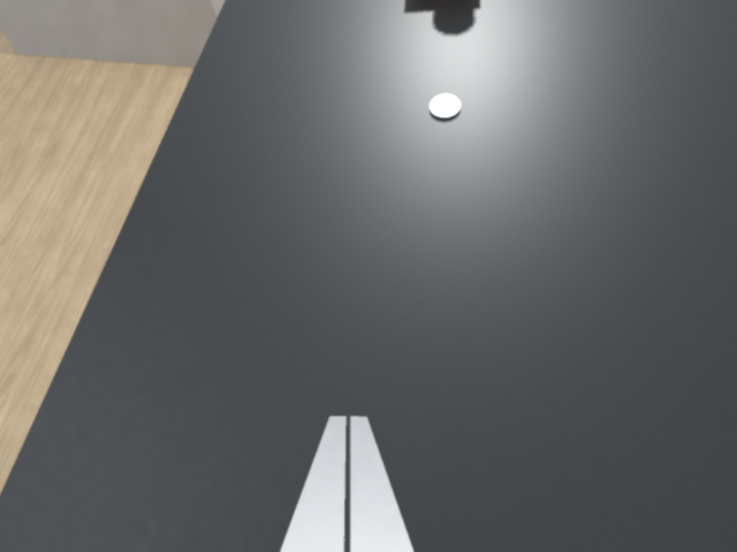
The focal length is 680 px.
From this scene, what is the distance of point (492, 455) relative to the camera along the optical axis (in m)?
0.30

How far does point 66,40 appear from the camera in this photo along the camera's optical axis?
5.072ft

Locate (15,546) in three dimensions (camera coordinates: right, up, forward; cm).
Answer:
(-15.9, -12.2, 29.7)

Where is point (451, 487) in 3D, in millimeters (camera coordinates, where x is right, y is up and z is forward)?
(36, -91, 292)

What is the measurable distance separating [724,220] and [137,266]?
304 mm

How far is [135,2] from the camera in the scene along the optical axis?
1399 millimetres

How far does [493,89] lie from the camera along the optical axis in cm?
40.0

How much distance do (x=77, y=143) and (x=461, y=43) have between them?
4.130 ft

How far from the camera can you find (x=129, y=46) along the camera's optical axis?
4.983 ft

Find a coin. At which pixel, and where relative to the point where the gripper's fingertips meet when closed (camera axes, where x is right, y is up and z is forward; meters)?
(445, 106), offset (0.049, 0.133, 0.256)

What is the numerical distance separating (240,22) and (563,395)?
320mm

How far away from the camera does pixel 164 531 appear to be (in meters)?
0.29

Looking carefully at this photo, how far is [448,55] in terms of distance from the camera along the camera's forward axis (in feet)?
1.37

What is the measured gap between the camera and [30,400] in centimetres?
116.7

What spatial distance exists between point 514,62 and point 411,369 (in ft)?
0.67
